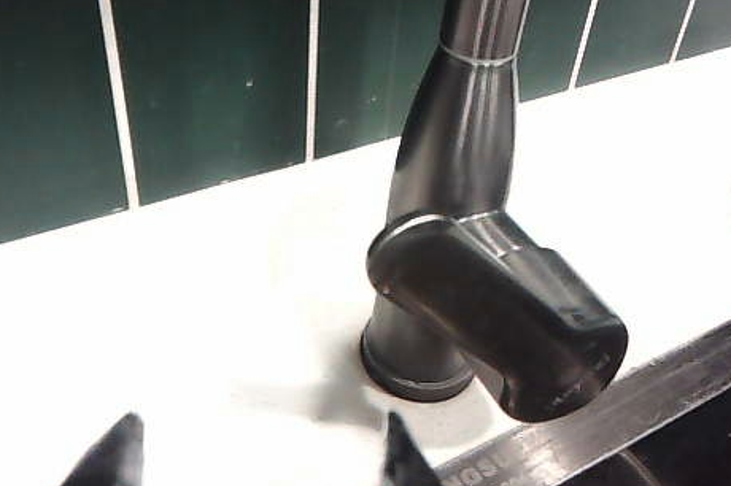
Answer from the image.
Relative to the end effector, the faucet near [480, 300] falls on the right.
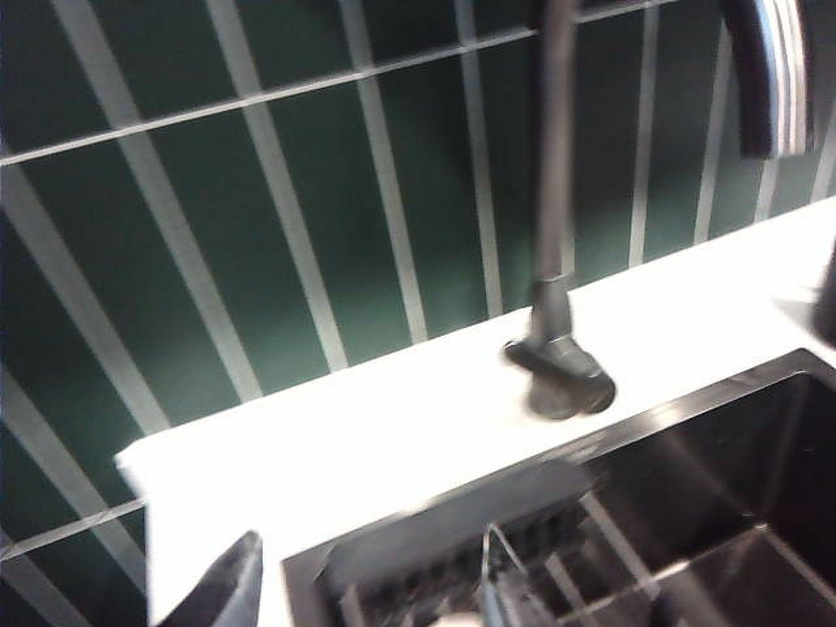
Relative to the end effector, the faucet near [771, 35] falls on the right.
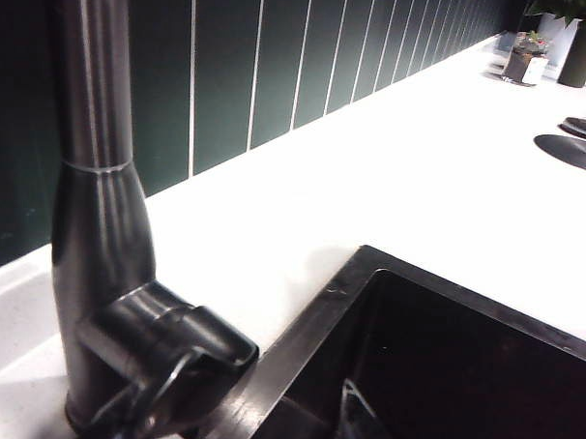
Relative to the end effector, the faucet near [155, 361] falls on the left.
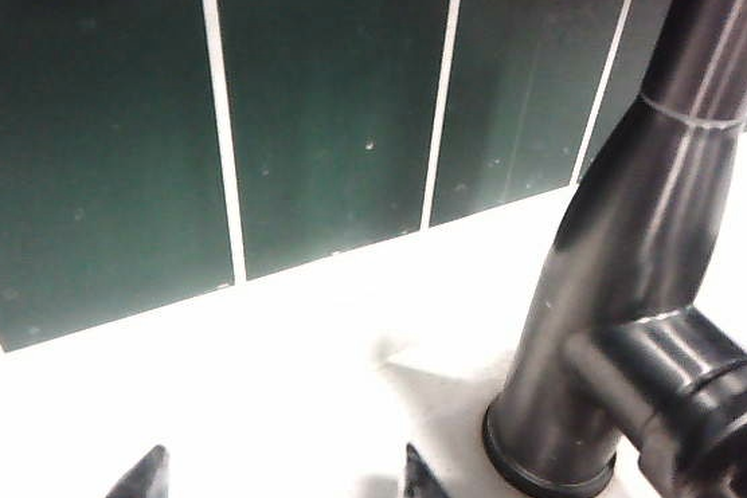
Relative to the end effector, the faucet near [618, 356] falls on the right.
